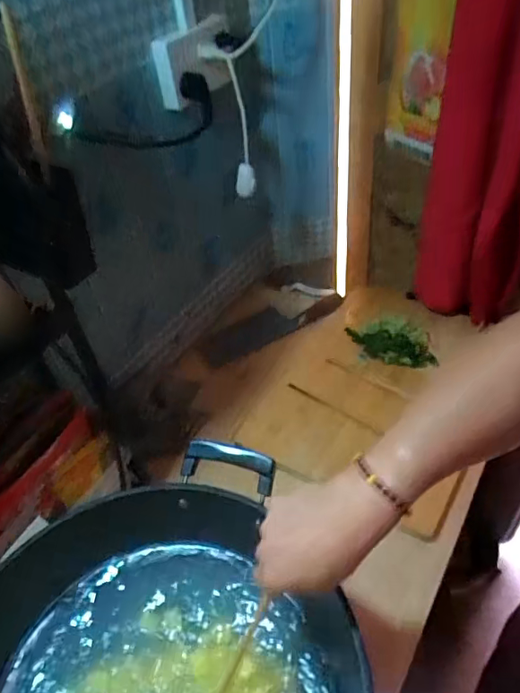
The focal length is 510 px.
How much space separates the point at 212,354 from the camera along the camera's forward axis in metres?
0.97

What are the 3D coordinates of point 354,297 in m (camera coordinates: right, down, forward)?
(0.191, -0.099, 1.030)

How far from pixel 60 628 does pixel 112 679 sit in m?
0.08

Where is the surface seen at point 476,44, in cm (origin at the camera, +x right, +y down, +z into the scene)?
(24.0, -33.5, 56.4)

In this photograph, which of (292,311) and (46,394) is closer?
(46,394)

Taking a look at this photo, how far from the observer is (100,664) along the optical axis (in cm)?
50.4

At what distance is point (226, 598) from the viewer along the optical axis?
53.7 centimetres

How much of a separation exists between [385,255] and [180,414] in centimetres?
60.3

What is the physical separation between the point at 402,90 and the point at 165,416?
0.69 meters

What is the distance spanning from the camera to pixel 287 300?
115.5 centimetres

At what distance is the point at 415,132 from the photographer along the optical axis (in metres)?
0.96

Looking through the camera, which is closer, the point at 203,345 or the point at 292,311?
the point at 203,345

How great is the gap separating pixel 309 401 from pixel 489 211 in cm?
40.7

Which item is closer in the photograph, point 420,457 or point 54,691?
point 420,457

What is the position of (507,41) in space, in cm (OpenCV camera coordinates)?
(29.3, -36.1, 60.4)

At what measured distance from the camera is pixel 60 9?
0.62m

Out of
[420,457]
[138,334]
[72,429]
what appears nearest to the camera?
[420,457]

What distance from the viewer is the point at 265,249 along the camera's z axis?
44.00 inches

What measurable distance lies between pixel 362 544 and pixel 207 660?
0.784 ft

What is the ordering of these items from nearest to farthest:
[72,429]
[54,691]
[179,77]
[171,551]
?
[54,691] < [171,551] < [72,429] < [179,77]

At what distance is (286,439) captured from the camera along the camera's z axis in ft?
2.69

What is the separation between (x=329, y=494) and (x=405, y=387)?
1.675ft

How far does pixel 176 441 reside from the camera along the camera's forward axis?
0.81 m
